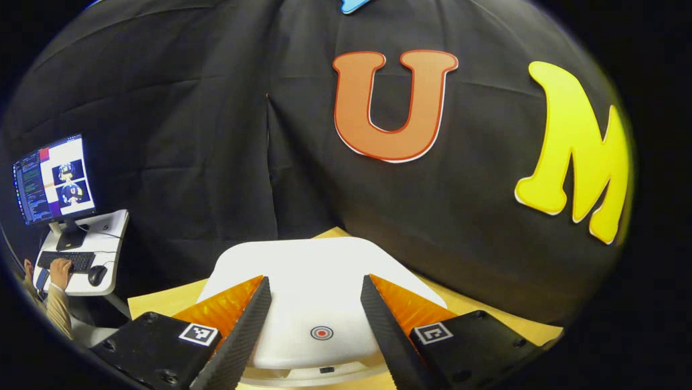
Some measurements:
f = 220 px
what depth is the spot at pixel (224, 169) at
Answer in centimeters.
Approximately 67.3 centimeters
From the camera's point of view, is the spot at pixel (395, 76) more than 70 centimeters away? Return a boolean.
False
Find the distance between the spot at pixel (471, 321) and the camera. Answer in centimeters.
Approximately 6.9 centimeters
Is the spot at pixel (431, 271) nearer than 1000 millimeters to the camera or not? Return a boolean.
True
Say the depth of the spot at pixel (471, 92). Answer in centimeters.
Approximately 31.8 centimeters
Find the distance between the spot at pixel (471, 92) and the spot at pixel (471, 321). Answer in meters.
Approximately 0.423 meters
